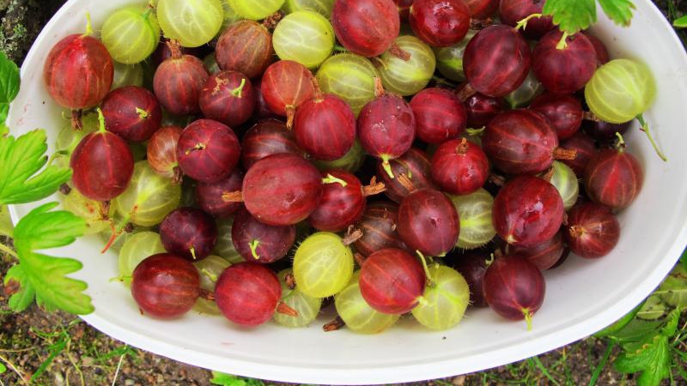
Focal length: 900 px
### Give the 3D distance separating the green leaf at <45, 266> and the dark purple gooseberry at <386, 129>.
11.2 cm

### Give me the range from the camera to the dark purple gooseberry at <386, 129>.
28.6 cm

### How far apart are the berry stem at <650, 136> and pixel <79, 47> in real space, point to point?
19.1 cm

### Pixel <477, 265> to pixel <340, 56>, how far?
8.7 cm

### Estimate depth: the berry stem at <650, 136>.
30.4 cm

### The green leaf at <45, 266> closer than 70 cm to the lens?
Yes

